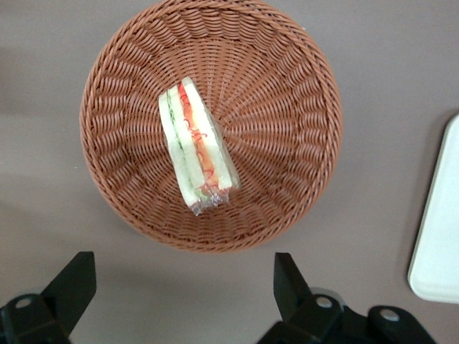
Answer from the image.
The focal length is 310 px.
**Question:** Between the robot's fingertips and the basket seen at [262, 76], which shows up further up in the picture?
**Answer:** The basket seen at [262, 76].

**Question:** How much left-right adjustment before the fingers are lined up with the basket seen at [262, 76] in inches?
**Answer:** 3.0 inches to the right.

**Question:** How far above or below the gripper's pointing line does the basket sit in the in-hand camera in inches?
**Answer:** 4.6 inches up.

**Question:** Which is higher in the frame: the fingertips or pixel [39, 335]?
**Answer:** The fingertips.

